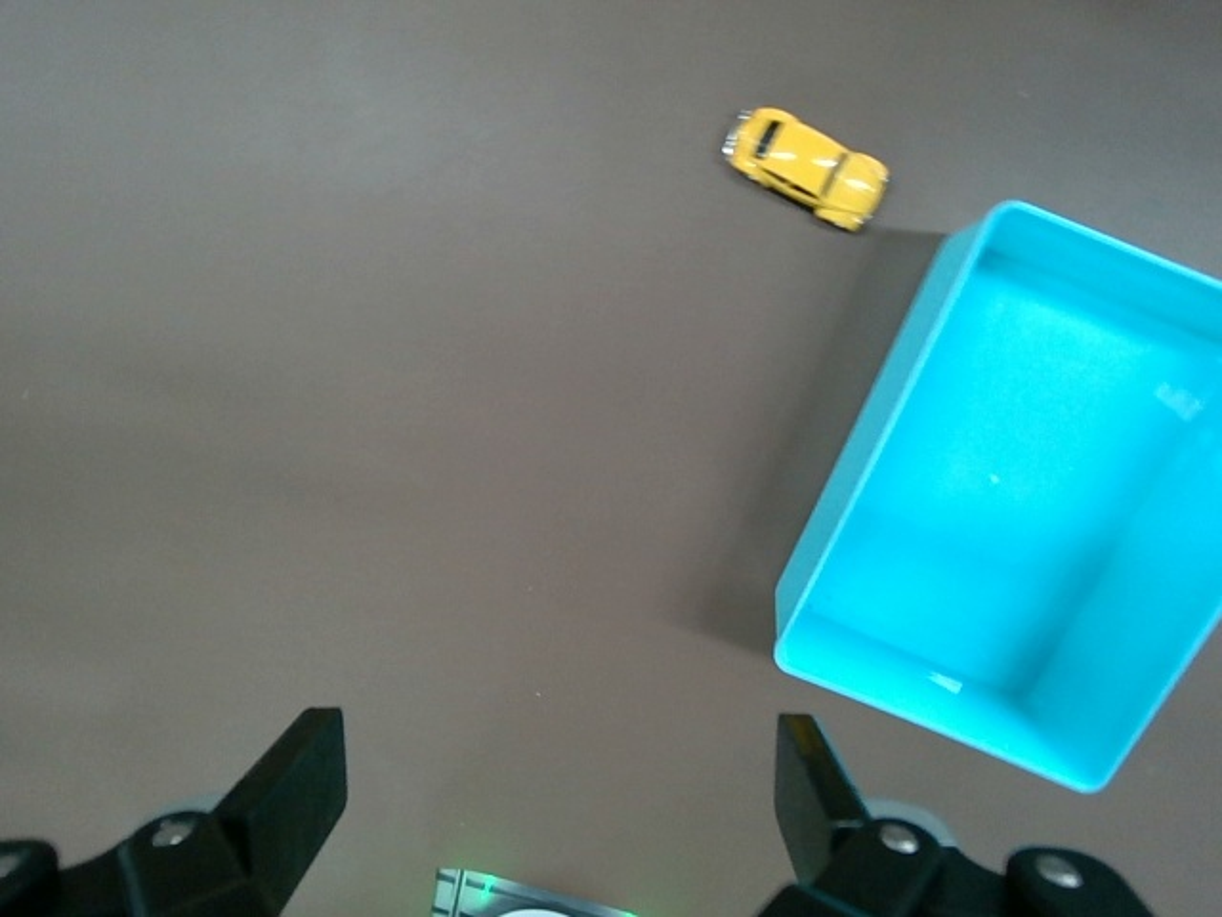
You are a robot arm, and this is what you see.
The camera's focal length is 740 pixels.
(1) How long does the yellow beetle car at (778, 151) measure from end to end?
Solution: About 4.4 inches
